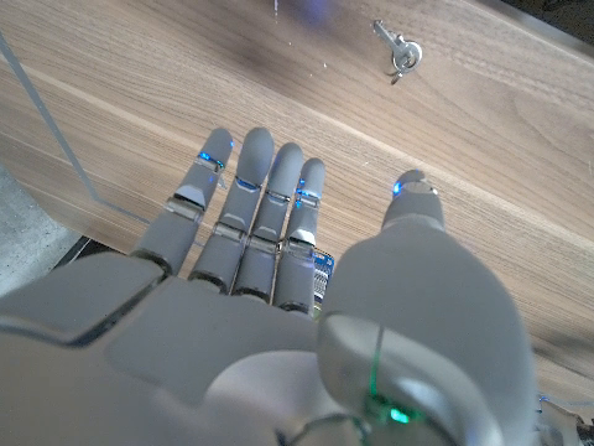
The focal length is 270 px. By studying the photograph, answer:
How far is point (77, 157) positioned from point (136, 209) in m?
0.117

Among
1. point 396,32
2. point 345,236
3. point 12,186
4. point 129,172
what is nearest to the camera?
point 396,32

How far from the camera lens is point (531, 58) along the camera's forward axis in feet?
0.581

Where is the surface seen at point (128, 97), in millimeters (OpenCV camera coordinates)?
(-193, -132, 320)

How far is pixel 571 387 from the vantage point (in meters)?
0.480

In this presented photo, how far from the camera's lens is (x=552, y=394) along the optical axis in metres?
0.529

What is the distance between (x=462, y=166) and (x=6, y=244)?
92.5 centimetres

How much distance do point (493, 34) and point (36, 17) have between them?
0.408m

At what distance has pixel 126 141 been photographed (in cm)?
38.3

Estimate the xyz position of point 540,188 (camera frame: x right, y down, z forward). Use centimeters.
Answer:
(21.3, -2.7, 23.7)

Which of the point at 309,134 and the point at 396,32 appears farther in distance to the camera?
the point at 309,134

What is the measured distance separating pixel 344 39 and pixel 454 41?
0.244 feet

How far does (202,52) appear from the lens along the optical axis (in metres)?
0.250

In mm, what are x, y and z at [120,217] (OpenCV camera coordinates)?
(-370, -10, 583)

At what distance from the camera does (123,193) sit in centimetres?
49.8

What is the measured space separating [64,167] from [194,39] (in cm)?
41.4

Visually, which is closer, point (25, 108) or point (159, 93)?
point (159, 93)

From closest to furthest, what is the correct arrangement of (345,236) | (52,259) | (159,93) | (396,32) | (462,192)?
(396,32), (462,192), (159,93), (345,236), (52,259)

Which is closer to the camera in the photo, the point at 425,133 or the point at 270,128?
the point at 425,133

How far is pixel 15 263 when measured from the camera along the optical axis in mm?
686

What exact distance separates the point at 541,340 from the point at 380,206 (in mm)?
341

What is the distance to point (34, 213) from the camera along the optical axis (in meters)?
0.688

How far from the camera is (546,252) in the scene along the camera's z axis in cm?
28.3
